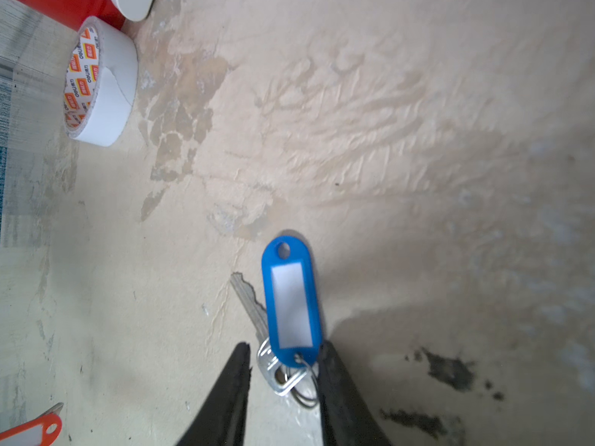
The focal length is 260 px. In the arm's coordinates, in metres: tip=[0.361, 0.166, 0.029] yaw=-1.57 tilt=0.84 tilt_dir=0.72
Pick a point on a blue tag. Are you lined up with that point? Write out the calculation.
Blue tag: pixel (290, 302)
Where the gripper would land if lowered straight down: (292, 354)
Offset right in the picture ~ -0.001 m
Offset up in the picture ~ 0.018 m
Picture right, in the arm's axes = (cos(yaw), sin(yaw)) = (cos(-1.57), sin(-1.57)) = (0.001, -1.000)
Picture up, in the arm's axes = (-sin(yaw), cos(yaw)) = (1.000, 0.001)
Move = offset right * picture right + offset up * picture up = -0.001 * (0.001, -1.000) + 0.018 * (1.000, 0.001) = (0.018, 0.001) m
Goal = tip + move = (0.361, 0.166) + (0.018, 0.001) = (0.379, 0.167) m
Length of the move = sqrt(0.018**2 + 0.001**2) = 0.018 m
Lined up (within 0.02 m)? 0.018 < 0.02, so yes
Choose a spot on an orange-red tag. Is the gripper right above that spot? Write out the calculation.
Orange-red tag: pixel (26, 430)
Where the gripper would land if lowered straight down: (292, 354)
Offset right in the picture ~ -0.218 m
Offset up in the picture ~ -0.087 m
Picture right, in the arm's axes = (cos(yaw), sin(yaw)) = (cos(-1.57), sin(-1.57)) = (0.001, -1.000)
Picture up, in the arm's axes = (-sin(yaw), cos(yaw)) = (1.000, 0.001)
Move = offset right * picture right + offset up * picture up = -0.218 * (0.001, -1.000) + (-0.087) * (1.000, 0.001) = (-0.087, 0.218) m
Goal = tip + move = (0.361, 0.166) + (-0.087, 0.218) = (0.274, 0.384) m
Length of the move = sqrt((-0.087)**2 + 0.218**2) = 0.235 m
Lined up (within 0.02 m)? 0.235 >= 0.02, so no
